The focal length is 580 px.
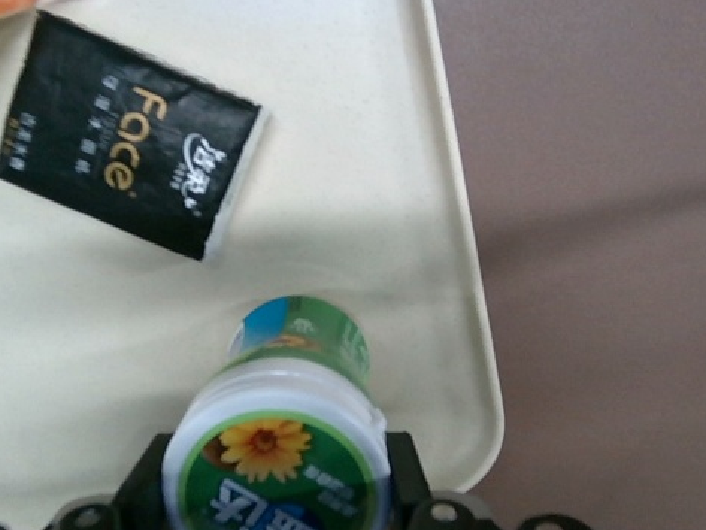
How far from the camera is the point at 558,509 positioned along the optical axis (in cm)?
23.8

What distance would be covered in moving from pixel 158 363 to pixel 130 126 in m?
0.095

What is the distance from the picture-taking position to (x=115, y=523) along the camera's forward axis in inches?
4.03

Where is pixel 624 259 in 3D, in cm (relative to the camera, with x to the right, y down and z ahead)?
(9.8, -0.2, 21.3)

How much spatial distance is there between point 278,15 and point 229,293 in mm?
99

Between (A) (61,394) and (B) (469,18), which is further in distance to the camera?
(A) (61,394)

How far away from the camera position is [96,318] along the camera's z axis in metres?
0.215

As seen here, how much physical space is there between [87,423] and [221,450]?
0.126 meters

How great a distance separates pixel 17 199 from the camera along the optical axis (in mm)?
203

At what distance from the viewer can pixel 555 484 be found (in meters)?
0.235

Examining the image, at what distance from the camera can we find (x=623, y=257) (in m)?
0.213

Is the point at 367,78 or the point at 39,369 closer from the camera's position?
the point at 367,78

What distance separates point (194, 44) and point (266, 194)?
5.6cm

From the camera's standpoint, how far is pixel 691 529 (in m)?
0.241

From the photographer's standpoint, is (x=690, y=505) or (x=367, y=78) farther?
(x=690, y=505)

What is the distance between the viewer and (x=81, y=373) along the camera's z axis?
0.722 feet

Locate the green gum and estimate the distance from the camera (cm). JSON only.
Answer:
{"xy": [281, 481], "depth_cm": 13.1}

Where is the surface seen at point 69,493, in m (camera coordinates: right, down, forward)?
(-0.118, 0.095, 0.233)

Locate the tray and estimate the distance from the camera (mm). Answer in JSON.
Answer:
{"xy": [332, 123], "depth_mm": 198}
